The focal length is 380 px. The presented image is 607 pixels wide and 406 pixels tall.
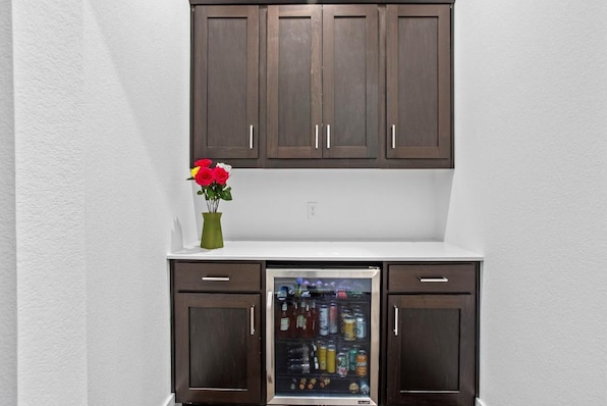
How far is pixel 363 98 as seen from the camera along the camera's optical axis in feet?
7.75

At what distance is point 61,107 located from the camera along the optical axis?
33.1 inches

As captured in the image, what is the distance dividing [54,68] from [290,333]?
1.68 m

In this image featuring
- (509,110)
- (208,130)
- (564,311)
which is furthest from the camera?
(208,130)

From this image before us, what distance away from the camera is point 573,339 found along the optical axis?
119 centimetres

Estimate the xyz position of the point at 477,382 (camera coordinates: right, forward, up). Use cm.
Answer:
(93, 201, -95)

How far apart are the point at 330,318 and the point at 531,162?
126cm

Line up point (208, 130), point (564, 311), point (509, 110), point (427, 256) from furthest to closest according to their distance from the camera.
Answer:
point (208, 130)
point (427, 256)
point (509, 110)
point (564, 311)

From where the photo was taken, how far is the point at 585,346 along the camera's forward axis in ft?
3.75

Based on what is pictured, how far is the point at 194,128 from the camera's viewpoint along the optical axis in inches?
94.3

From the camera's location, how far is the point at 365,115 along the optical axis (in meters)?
2.36

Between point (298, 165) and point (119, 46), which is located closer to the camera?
point (119, 46)

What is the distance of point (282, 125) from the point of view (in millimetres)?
2382

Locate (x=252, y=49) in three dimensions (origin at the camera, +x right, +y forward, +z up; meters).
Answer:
(-0.32, 2.37, 0.95)

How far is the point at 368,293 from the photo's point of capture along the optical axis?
2.03 metres

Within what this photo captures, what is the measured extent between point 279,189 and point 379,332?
1172 mm

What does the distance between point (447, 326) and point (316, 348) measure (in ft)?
2.37

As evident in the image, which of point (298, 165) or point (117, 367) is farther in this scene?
point (298, 165)

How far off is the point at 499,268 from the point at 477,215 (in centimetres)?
35

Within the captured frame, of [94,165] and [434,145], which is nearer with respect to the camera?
[94,165]

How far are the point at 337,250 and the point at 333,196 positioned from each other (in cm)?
55

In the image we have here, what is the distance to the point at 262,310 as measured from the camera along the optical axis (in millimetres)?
2047

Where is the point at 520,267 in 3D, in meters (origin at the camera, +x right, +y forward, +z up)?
(0.89, 1.53, -0.26)
